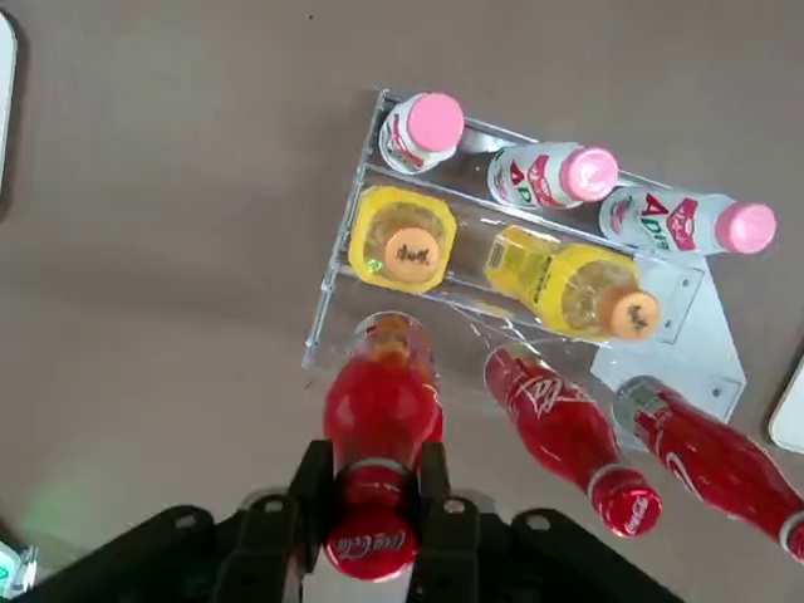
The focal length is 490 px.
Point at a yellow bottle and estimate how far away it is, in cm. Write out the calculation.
Location: (579, 288)
Edge pixels: (562, 332), (583, 244)
Apparent size = sqrt((583 - 562)**2 + (332 - 244)**2) = 90 px
Real size ~ 5.9 cm
Depth = focal length * real size / apparent size = 490 * 5.9 / 90 = 32.1 cm
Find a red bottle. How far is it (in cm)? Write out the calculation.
Location: (565, 432)
Edge pixels: (546, 467), (600, 411)
Apparent size = sqrt((600 - 546)**2 + (467 - 411)**2) = 78 px
Real size ~ 4.5 cm
Depth = focal length * real size / apparent size = 490 * 4.5 / 78 = 28.3 cm
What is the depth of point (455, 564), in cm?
8.2
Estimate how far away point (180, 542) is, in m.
0.10
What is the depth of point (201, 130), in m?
0.51
